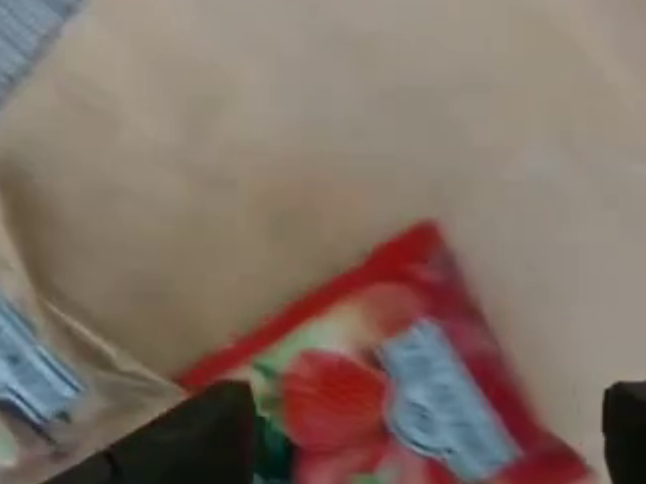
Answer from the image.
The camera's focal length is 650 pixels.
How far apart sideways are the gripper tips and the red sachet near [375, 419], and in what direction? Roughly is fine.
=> left: 10 mm
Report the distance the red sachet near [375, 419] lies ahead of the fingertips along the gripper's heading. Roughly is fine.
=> 13 mm
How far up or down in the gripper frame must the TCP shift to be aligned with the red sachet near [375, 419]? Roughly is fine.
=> down: 14 mm
